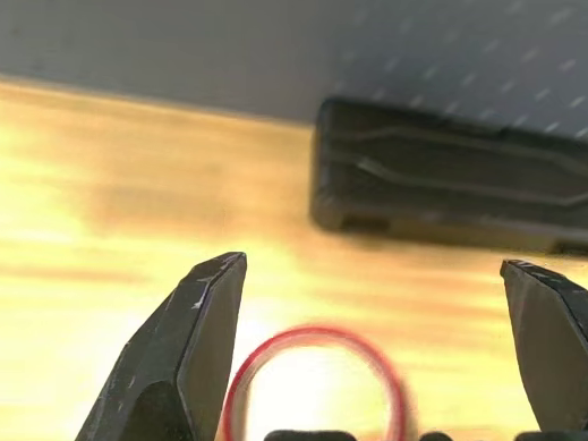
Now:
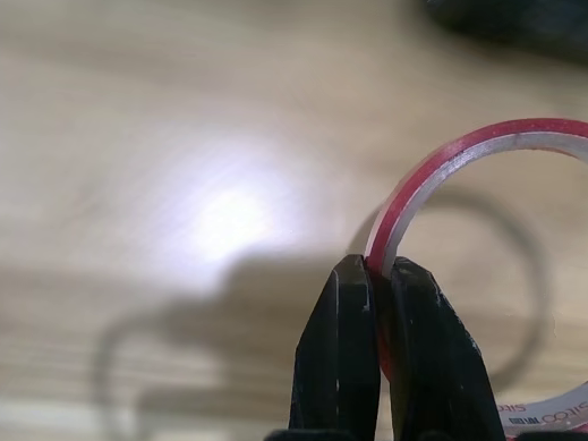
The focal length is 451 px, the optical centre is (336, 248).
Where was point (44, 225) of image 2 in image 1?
[53, 401]
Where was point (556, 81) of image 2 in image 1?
[430, 247]
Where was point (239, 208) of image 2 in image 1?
hidden
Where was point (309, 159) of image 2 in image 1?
[254, 326]
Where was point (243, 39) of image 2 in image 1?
[202, 248]
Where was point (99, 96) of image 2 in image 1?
[98, 300]
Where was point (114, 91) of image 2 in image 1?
[110, 295]
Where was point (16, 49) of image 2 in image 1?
[41, 275]
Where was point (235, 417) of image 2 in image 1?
out of view
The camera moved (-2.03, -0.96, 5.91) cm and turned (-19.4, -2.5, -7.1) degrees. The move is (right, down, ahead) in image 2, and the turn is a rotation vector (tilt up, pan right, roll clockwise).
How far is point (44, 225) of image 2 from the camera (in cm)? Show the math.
Match in image 1: (53, 401)
Lens distortion: small
Corrected for the turn = (53, 401) rotated by (19.4, 2.5, 7.1) degrees = (84, 209)
Shift in x = 84 - 44 = 40 px
Pixels from centre = 84 - 336 = -252 px
Depth = (focal length * move right - pixels from centre * move ahead) / shift = (451 * (-2.03) - (-252) * 5.91) / 40 = (-915.53 - (-1489.32)) / 40 = 573.79 / 40 = 14.3 cm
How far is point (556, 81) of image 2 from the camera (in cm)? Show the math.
Match in image 1: (430, 247)
Lens distortion: small
Corrected for the turn = (430, 247) rotated by (19.4, 2.5, 7.1) degrees = (466, 102)
Shift in x = 466 - 556 = -90 px
Pixels from centre = 466 - 336 = 130 px
Depth = (focal length * move right - pixels from centre * move ahead) / shift = (451 * (-2.03) - 130 * 5.91) / (-90) = (-915.53 - 768.3) / (-90) = -1683.83 / (-90) = 18.7 cm
